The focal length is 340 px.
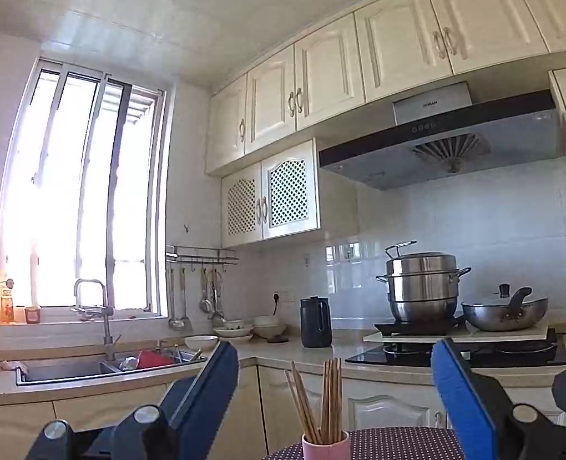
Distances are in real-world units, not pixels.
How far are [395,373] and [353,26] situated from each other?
1.410 meters

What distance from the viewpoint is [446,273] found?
1075mm

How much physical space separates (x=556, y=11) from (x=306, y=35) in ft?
3.817

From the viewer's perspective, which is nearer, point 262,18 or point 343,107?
point 343,107

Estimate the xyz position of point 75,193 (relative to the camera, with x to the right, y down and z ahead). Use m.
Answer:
(-1.064, -0.203, 1.502)

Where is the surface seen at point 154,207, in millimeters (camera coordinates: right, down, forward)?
(-709, -132, 1789)

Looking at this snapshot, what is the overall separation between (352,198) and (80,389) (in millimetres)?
1455

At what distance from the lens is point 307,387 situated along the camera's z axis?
44.85 inches

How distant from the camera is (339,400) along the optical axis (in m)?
0.542

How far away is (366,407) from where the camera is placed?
96.6cm

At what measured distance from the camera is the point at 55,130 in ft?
4.731

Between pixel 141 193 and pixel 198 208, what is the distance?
0.342 metres

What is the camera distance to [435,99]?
1.090m

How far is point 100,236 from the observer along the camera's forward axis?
1574mm

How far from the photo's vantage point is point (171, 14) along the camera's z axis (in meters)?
1.355

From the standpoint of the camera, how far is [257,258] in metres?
2.143

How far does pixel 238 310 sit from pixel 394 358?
1114 mm

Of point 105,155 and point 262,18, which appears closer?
point 262,18

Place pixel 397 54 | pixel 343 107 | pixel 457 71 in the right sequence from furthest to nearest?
pixel 343 107
pixel 397 54
pixel 457 71

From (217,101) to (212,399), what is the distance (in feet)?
7.007

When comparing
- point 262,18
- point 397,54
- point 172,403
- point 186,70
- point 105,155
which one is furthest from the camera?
point 186,70

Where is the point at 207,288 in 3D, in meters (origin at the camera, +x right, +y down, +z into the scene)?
(-0.428, 0.318, 1.864)

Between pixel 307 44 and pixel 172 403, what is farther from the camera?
pixel 307 44
